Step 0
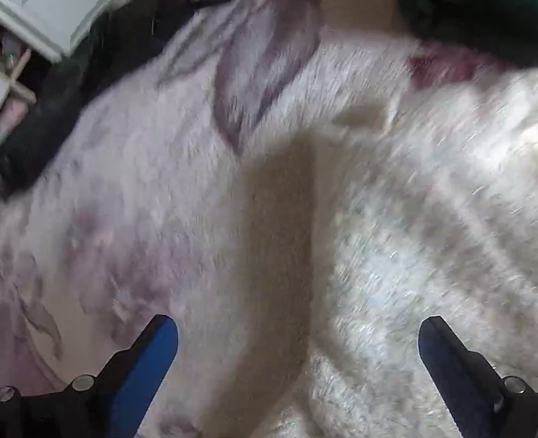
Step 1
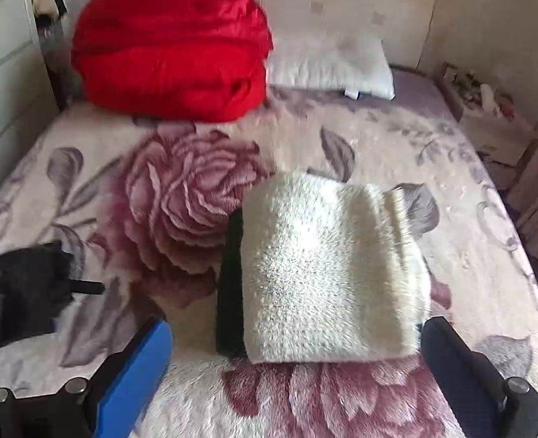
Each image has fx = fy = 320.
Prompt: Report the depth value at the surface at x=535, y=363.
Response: 38.2 cm

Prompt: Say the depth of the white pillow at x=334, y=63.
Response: 93.7 cm

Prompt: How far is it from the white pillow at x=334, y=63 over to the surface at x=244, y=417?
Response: 99.5 cm

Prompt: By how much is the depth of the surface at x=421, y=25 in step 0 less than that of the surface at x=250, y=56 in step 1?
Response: 50.4 cm

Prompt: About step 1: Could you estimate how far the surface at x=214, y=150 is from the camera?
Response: 67.4 cm

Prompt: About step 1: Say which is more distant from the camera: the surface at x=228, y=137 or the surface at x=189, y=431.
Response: the surface at x=228, y=137

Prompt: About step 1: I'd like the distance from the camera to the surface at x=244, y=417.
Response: 34.3 cm

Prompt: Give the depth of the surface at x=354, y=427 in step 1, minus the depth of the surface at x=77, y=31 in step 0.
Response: -54.2 cm

